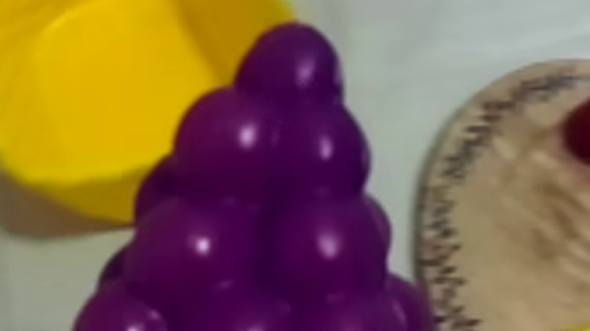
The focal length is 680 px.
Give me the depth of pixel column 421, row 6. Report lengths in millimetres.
556
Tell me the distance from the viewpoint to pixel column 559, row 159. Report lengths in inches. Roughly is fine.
19
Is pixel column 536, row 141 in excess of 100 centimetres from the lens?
No.
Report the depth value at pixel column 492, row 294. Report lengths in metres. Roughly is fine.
0.44
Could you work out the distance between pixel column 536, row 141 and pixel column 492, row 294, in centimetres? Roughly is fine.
13
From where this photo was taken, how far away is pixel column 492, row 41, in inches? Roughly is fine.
21
